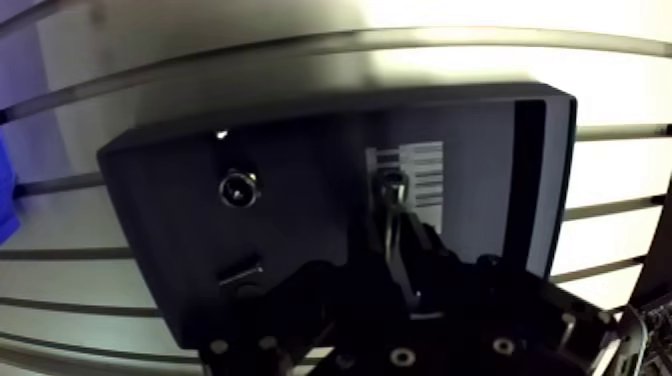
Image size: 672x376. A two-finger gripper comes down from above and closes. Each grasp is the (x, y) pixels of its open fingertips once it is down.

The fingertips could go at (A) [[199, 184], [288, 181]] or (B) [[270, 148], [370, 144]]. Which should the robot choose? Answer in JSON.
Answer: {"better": "A", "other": "misses"}

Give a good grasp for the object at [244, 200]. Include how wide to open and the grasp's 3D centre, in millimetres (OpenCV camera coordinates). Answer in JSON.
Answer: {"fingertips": [[203, 164], [281, 201]], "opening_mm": 40, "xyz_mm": [-37, -4, 176]}

